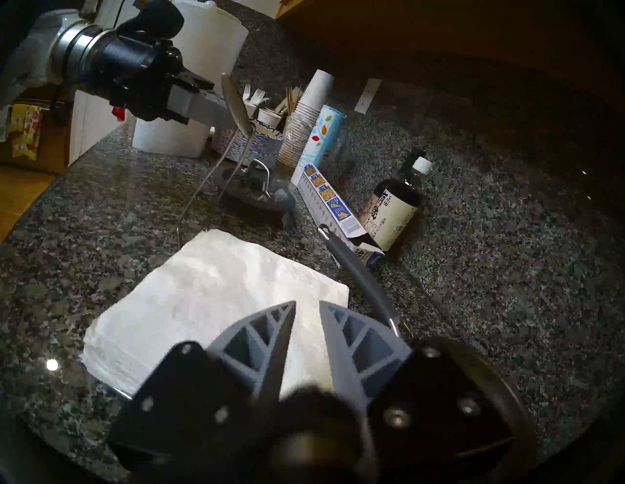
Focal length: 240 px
So how far away from us is point column 490, row 239 in this picture? Use inches.
Answer:
Depth: 14.0 inches.
Is point column 493, row 123 nearer the camera than point column 304, row 332 is? True or false?
Answer:
false
Estimate depth: point column 324, row 43. Use inches.
Answer:
34.7 inches, roughly.
Estimate how far from the lens point column 424, row 233 is. Use inches.
Answer:
About 18.4 inches from the camera.
What is the distance between the camera and point column 230, row 290? Use inches.
Answer:
That's 7.7 inches.
How far is point column 490, row 239 located from point column 493, row 123? Use inches.
Answer:
Roughly 8.3 inches in a straight line.
